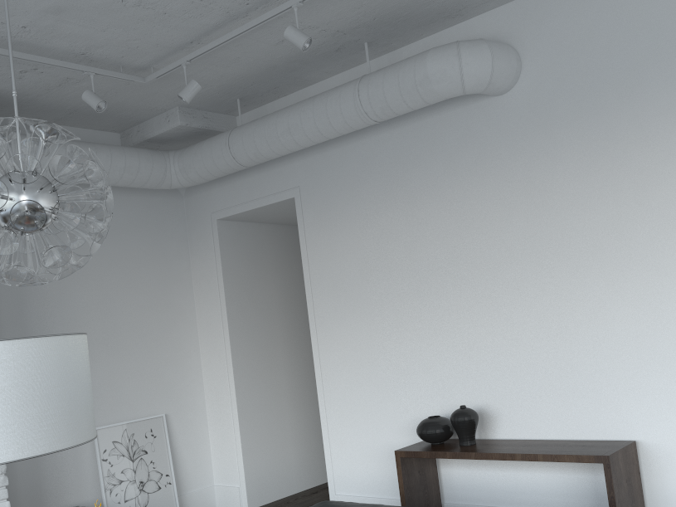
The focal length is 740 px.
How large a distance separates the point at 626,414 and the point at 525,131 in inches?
67.8

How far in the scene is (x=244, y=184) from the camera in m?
6.04

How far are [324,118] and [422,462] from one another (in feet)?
7.60

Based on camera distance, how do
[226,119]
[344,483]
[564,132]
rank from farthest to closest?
[226,119], [344,483], [564,132]

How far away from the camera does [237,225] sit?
6453 mm

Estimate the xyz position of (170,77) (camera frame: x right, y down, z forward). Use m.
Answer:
(-1.13, -1.19, 5.05)

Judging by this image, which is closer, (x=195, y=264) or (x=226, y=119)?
(x=226, y=119)

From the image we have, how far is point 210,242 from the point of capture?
633cm

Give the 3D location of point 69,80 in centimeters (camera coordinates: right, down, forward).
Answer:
(-176, -113, 490)

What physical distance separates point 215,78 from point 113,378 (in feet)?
8.04

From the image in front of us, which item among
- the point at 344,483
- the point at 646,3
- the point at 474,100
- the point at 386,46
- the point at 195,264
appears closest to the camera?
the point at 646,3

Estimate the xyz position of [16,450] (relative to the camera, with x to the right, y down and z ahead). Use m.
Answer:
(-0.53, 0.32, 1.21)

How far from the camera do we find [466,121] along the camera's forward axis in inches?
183

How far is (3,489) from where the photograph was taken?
4.46m

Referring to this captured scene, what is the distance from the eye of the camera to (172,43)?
14.7ft

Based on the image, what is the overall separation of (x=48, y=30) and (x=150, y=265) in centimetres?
246

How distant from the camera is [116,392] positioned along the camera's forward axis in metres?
5.78

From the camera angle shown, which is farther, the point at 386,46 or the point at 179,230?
the point at 179,230

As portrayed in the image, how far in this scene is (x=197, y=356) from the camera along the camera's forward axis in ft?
21.0

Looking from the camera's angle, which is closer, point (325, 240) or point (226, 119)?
point (325, 240)

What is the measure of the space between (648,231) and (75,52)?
11.3 feet

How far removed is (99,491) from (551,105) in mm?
4227

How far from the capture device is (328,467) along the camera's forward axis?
214 inches
